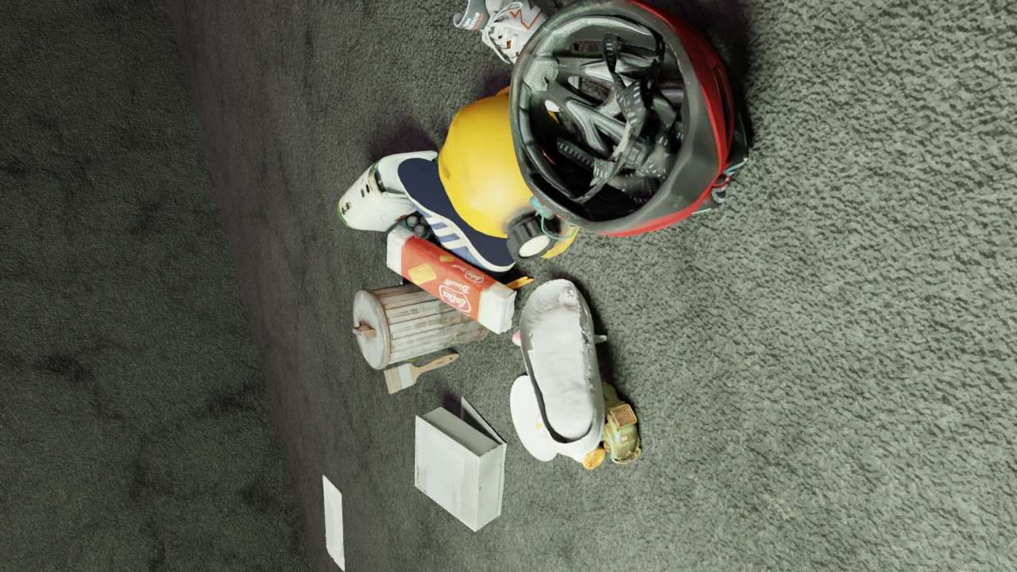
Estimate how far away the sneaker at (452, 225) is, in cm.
114.6
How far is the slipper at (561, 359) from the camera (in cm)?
93.4
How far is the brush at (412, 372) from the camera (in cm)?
130.5
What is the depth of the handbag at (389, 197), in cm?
129.3
